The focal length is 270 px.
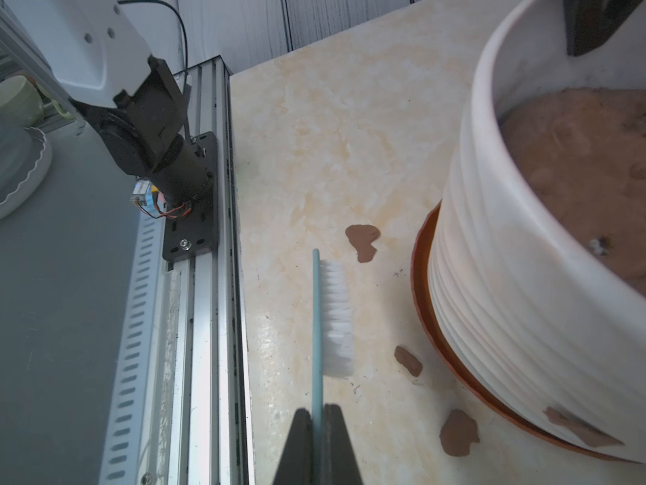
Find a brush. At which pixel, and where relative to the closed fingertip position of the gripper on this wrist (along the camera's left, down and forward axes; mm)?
(332, 319), offset (-7, -24, 19)

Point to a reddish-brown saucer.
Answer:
[422, 268]

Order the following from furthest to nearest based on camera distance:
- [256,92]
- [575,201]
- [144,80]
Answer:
1. [256,92]
2. [144,80]
3. [575,201]

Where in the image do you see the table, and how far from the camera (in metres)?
(326, 126), 0.379 metres

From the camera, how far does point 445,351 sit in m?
0.210

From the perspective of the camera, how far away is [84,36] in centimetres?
20.3

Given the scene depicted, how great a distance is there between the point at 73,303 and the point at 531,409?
1.502ft

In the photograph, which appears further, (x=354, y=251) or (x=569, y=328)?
(x=354, y=251)

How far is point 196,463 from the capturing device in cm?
22.0

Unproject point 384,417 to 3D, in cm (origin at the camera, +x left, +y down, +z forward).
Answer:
(-4.8, 12.8, 21.0)

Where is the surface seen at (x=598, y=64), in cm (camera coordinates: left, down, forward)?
(-14.6, -8.8, 15.4)

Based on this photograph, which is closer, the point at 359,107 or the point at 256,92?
the point at 359,107

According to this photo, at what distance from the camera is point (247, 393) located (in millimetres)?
240

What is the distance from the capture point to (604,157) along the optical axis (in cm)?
14.3

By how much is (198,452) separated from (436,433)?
19.6 centimetres

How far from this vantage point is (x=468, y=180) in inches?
4.29

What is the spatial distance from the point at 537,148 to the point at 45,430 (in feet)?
1.534

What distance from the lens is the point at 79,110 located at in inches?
9.31

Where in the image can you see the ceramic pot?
(514, 315)

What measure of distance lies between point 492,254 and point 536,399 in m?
0.077

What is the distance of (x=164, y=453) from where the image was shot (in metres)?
0.227
